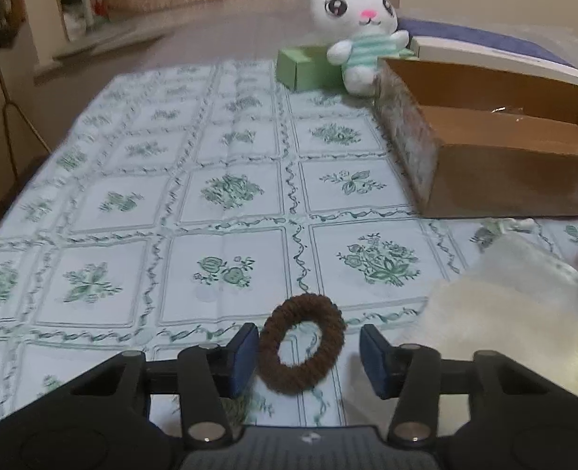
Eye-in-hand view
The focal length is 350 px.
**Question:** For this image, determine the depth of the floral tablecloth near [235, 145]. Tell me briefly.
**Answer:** 33.5 cm or so.

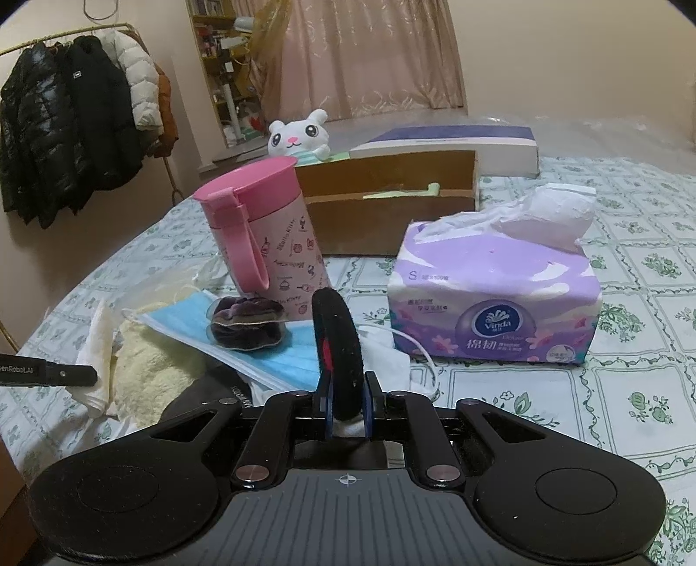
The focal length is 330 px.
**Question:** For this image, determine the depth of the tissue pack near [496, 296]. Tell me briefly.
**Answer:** 17.2 cm or so.

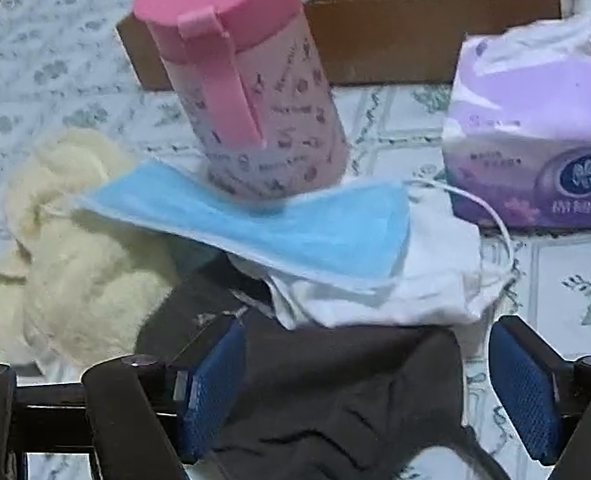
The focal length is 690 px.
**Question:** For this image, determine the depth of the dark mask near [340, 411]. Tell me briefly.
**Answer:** 25.7 cm or so.

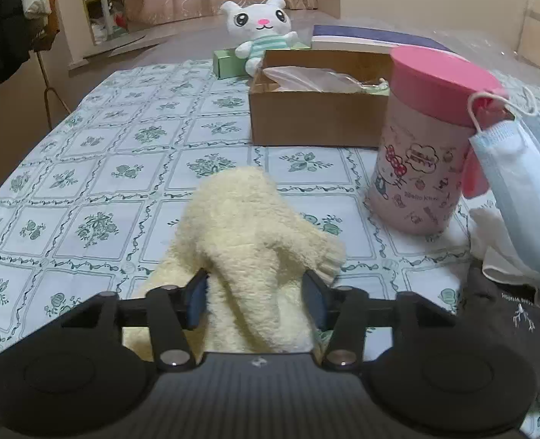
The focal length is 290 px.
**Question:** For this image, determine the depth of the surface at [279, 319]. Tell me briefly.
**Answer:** 11.6 cm or so.

